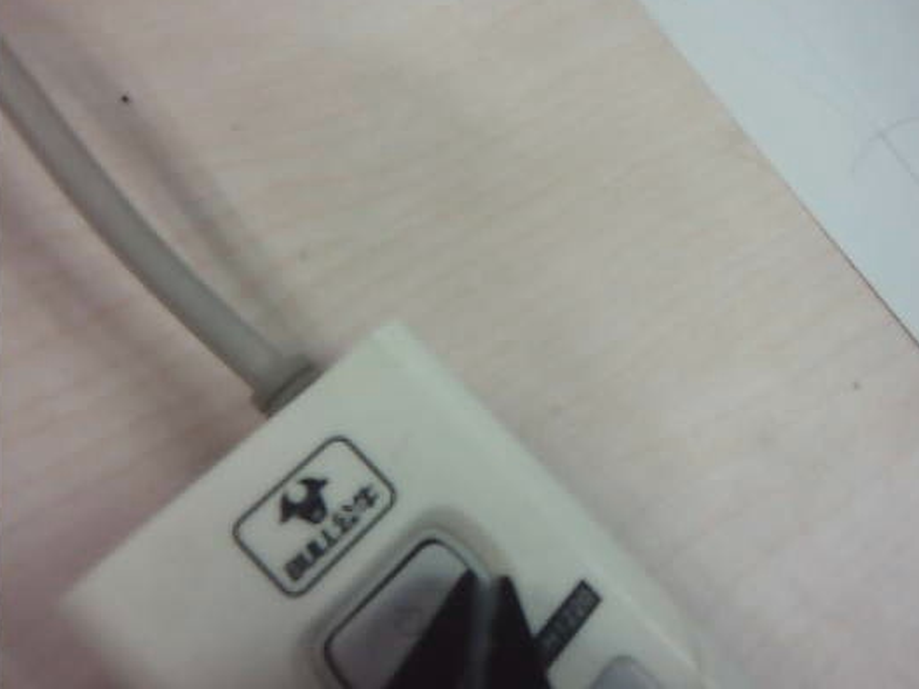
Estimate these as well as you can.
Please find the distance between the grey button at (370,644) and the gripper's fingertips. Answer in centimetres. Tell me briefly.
Looks like 1.7 centimeters.
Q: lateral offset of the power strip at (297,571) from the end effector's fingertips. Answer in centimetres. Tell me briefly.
2.4 centimeters left, roughly.
